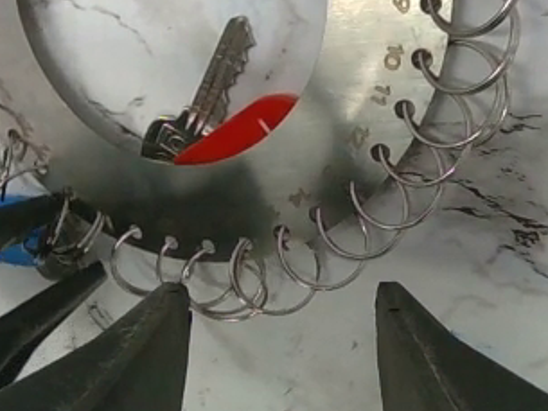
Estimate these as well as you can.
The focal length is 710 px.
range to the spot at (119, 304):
22.3 cm
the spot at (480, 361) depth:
9.7 cm
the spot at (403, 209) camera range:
16.4 cm
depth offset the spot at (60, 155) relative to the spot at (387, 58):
4.8 cm
